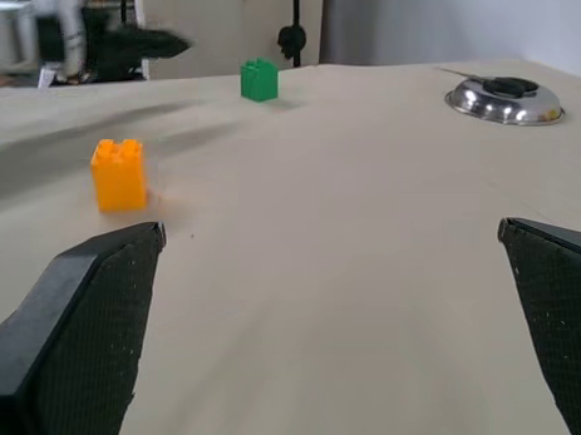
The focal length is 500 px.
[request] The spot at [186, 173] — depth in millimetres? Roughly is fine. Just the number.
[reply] 396
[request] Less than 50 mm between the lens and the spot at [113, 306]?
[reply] No.
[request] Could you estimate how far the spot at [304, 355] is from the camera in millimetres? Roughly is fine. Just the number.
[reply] 234
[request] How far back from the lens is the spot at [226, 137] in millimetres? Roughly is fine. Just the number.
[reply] 469
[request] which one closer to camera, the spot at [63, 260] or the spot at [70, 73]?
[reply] spot at [63, 260]
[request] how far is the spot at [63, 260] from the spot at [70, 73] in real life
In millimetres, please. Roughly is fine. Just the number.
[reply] 419
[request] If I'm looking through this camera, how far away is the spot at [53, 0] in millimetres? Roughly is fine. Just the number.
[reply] 415
